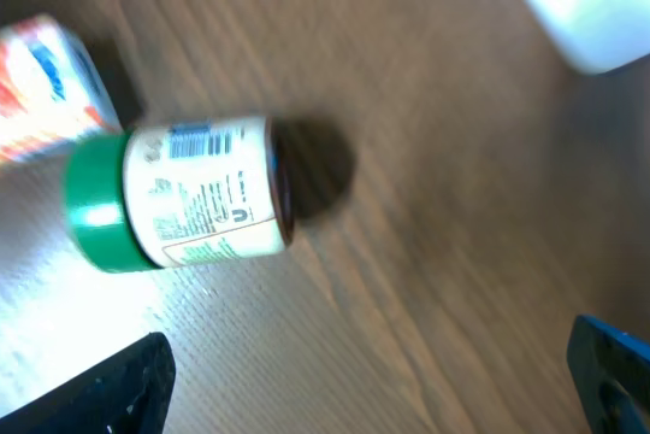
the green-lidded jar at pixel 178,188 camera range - 16 cm.
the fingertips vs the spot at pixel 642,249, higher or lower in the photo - Lower.
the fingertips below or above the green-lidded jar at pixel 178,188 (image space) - Below.
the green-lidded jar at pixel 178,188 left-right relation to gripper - Left.
